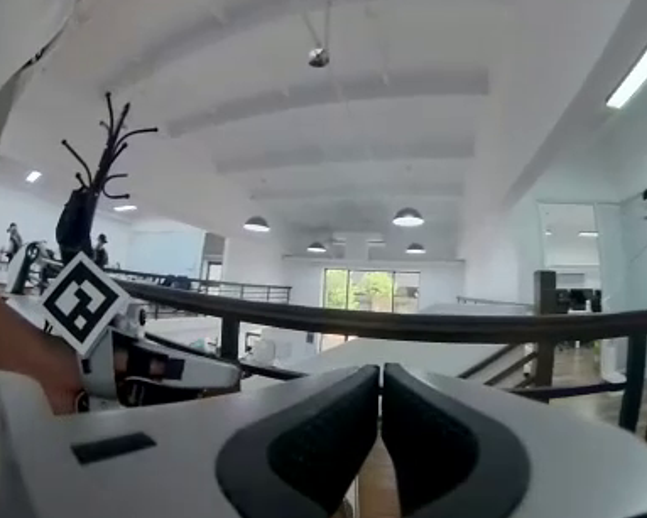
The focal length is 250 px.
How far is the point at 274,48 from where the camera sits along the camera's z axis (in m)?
2.58

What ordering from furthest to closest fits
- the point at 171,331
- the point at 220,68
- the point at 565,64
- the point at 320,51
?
the point at 171,331 → the point at 220,68 → the point at 320,51 → the point at 565,64

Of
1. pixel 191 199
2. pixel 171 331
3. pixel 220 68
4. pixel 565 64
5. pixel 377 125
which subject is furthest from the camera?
pixel 191 199

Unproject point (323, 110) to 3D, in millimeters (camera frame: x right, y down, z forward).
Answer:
(-74, -2274, 3620)

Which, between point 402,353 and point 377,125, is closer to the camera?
point 402,353

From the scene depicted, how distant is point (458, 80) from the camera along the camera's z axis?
2546 mm

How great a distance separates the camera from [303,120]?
12.903 feet

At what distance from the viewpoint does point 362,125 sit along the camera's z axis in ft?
12.58

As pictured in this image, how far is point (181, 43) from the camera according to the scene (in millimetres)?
2479

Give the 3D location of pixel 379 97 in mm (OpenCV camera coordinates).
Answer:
(668, -2182, 3004)

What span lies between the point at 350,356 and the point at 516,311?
1.55 meters

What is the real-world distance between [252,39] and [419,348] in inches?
149.39

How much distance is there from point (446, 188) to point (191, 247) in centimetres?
587.1

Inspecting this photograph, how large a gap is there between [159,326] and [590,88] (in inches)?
239.46

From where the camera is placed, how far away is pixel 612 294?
1.97m

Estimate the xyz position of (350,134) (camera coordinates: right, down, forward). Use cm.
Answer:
(40.3, -215.1, 411.1)

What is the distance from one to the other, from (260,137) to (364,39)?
2.72 metres

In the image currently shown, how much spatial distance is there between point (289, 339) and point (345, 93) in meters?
7.43

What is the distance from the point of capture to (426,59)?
93.15 inches

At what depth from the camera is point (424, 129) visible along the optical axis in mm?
3589

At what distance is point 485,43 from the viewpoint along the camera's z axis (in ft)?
6.15

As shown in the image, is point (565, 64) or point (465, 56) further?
point (465, 56)

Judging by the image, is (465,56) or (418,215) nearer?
(465,56)
